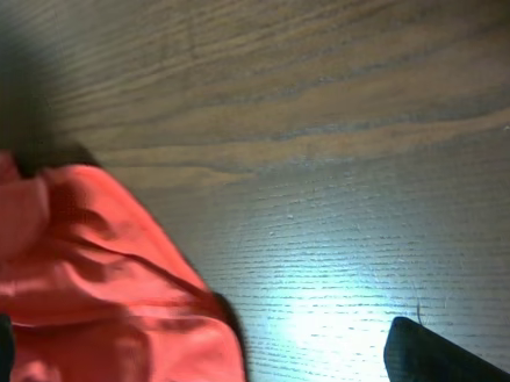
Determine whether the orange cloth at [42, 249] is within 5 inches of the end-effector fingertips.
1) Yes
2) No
2
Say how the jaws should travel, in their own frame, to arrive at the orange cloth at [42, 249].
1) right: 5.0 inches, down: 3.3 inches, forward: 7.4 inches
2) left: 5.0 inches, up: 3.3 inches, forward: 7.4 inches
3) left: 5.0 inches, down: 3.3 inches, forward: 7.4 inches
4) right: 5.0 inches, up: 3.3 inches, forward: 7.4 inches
3
